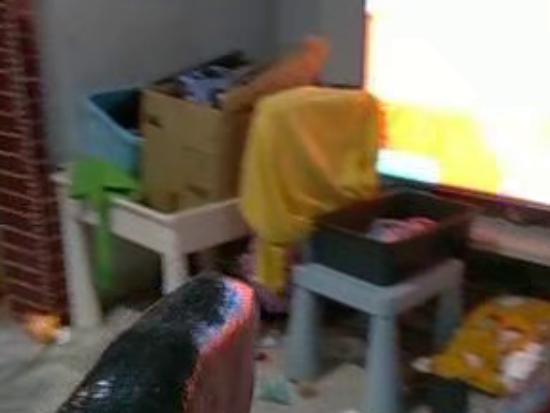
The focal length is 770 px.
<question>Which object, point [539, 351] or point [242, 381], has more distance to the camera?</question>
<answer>point [539, 351]</answer>
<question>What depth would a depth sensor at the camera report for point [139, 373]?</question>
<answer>7.1 centimetres</answer>
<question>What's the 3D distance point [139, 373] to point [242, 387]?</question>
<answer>2.4 centimetres</answer>
